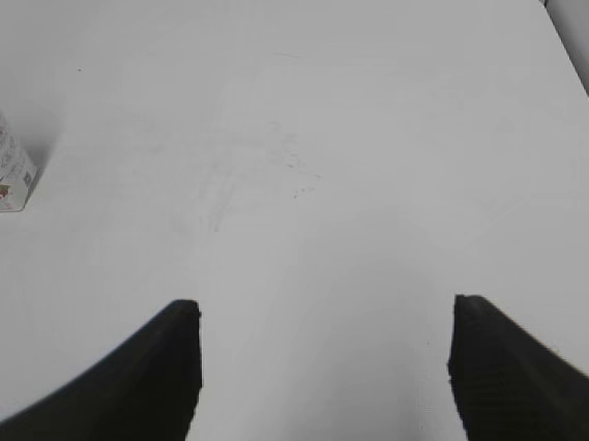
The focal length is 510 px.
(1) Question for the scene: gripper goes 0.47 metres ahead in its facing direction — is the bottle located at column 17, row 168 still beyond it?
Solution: no
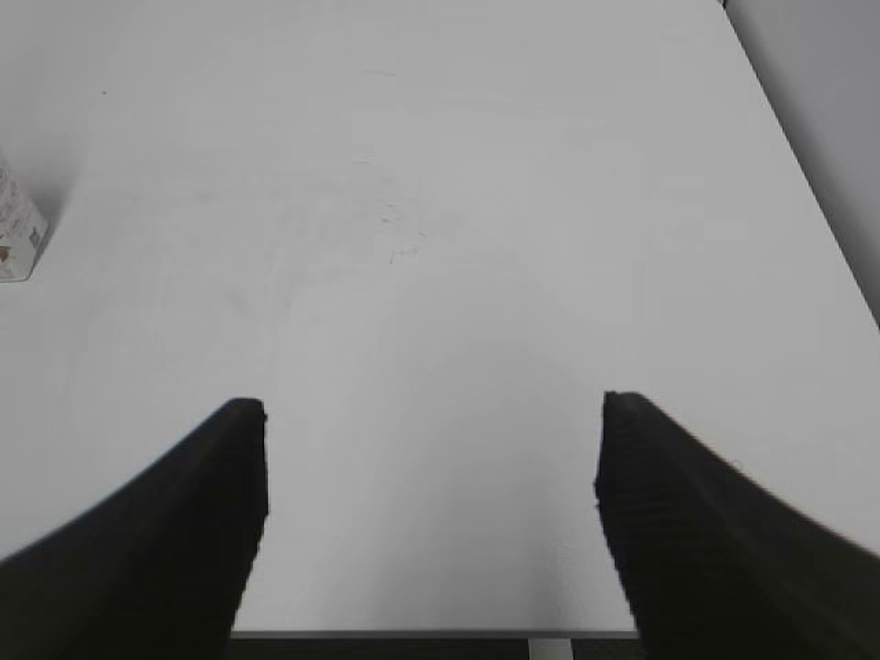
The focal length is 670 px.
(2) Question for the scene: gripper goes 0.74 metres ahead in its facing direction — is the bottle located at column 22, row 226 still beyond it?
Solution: no
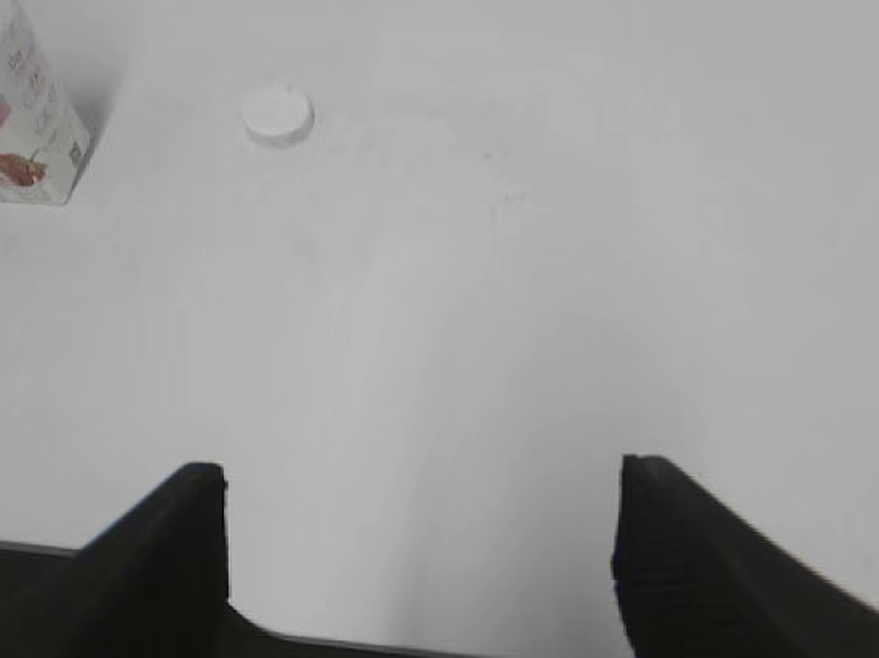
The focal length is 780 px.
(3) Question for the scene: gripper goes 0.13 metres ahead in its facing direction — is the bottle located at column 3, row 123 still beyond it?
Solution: yes
